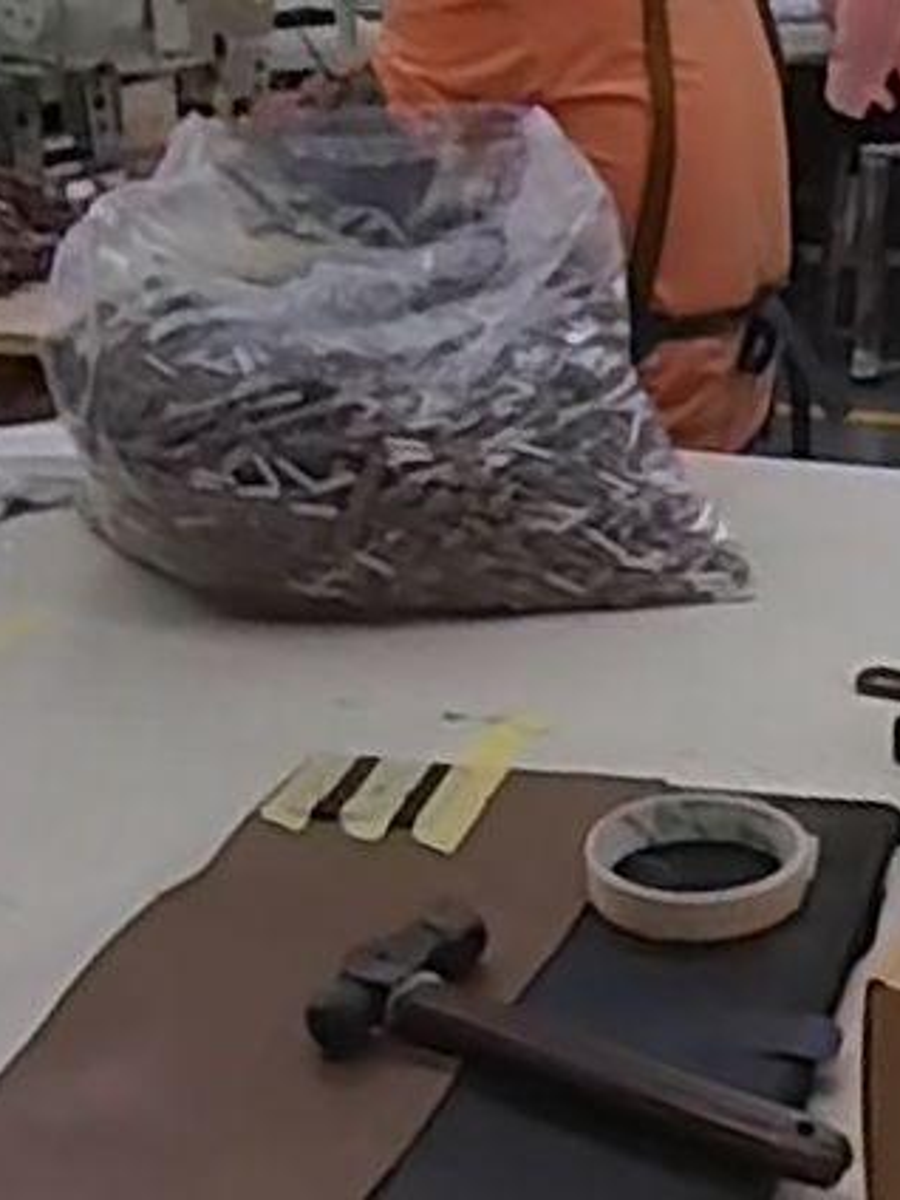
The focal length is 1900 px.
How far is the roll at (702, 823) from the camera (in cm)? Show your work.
Edge pixels: (583, 868), (818, 868)
Actual size across the view ≈ 9.3 cm
Size in pixels = 818 - 583 = 235 px
Depth = focal length * actual size / size in pixels = 1900 * 9.3 / 235 = 75.2 cm
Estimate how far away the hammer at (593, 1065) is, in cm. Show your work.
Edge pixels: (303, 1011), (852, 1153)
Actual size across the view ≈ 19.0 cm
Size in pixels = sqrt((852 - 303)^2 + (1153 - 1011)^2) = 567 px
Depth = focal length * actual size / size in pixels = 1900 * 19.0 / 567 = 63.7 cm
